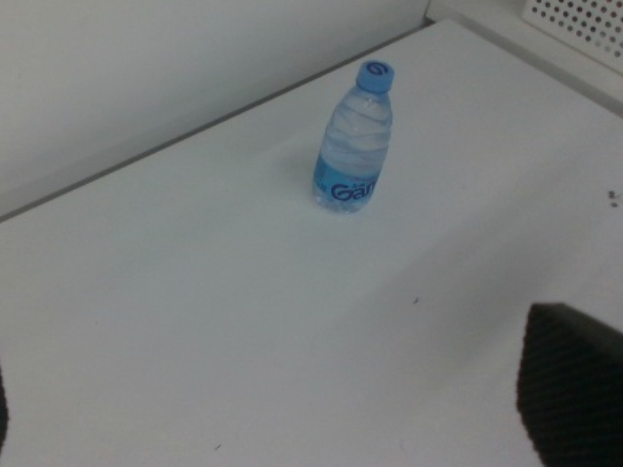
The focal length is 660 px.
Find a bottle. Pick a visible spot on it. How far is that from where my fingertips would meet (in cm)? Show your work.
Where the fingertips would meet: pixel (255, 376), depth ≈ 11.9 cm
Bottle: pixel (353, 161), depth ≈ 63.3 cm
Ahead = object depth - fingertip depth = 63.3 - 11.9 = 51.4 cm
Right of the fingertips ≈ 11.1 cm
Down from the fingertips ≈ -7.2 cm
Total distance = √(ahead² + right² + down²) = √(51.4² + 11.1² + (-7.2)²) = 53.1 cm
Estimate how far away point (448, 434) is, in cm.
53.7
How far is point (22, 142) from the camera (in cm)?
68.5
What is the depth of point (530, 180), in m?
0.738
